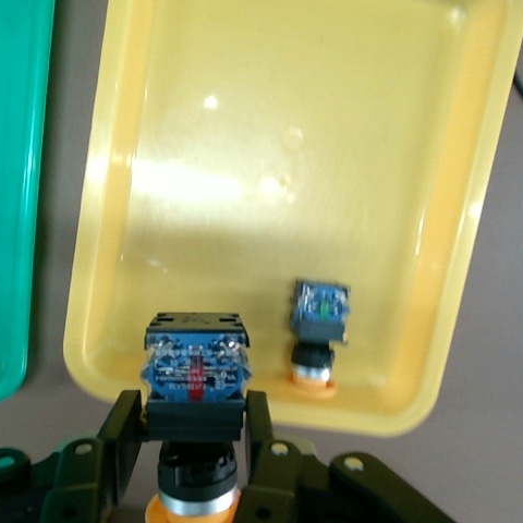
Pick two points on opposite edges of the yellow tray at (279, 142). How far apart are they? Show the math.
Actual size: about 26.2 cm
Edge pixels: (87, 169), (477, 221)
Size in the image = sqrt((477 - 87)^2 + (221 - 169)^2) = 393 px
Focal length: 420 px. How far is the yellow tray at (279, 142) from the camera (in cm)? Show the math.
Depth = focal length * actual size / size in the image = 420 * 26.2 / 393 = 28.0 cm
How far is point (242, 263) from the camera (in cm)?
30.8
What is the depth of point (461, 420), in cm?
33.3
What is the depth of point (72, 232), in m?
0.298
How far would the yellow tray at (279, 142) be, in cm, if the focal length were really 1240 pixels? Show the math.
Depth = focal length * actual size / size in the image = 1240 * 26.2 / 393 = 82.7 cm
